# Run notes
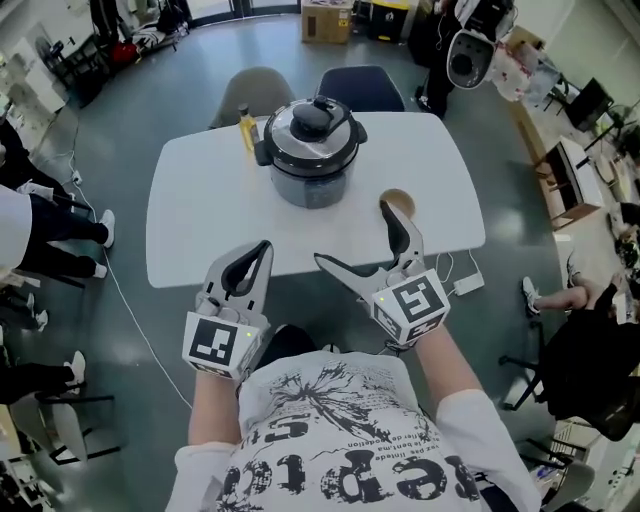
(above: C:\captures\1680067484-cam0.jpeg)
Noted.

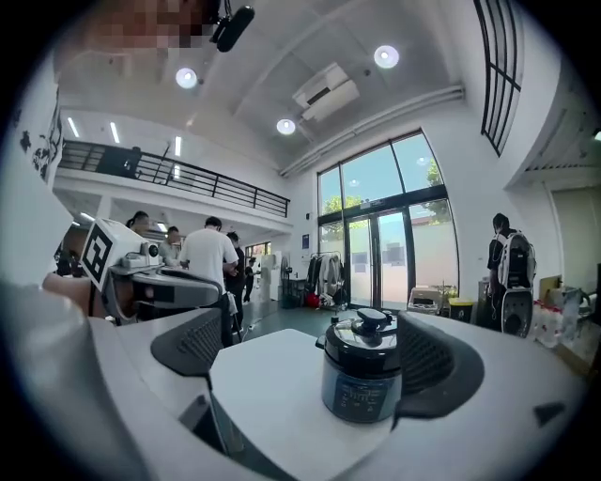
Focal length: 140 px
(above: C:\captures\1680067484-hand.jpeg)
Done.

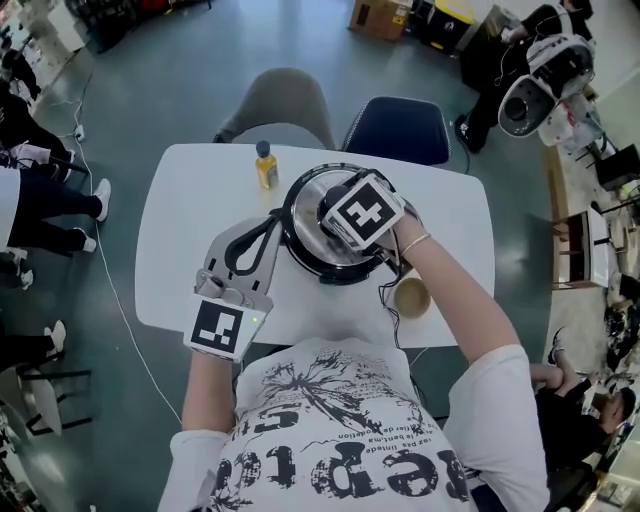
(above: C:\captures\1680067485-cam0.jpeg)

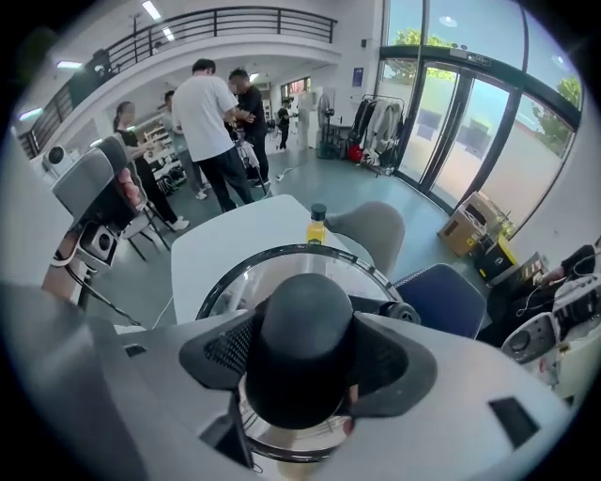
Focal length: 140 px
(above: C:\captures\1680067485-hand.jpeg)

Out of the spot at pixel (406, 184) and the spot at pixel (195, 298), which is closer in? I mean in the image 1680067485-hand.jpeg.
the spot at pixel (195, 298)

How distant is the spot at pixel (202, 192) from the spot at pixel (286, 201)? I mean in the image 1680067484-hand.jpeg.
11.3 ft

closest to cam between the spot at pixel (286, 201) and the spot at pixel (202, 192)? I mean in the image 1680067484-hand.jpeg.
the spot at pixel (202, 192)

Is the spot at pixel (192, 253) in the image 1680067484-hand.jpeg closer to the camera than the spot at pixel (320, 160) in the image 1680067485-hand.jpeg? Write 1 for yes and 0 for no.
1

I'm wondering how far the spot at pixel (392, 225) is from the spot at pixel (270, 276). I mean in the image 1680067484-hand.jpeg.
16.0 ft

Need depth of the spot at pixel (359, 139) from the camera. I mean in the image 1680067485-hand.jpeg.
10.3 ft

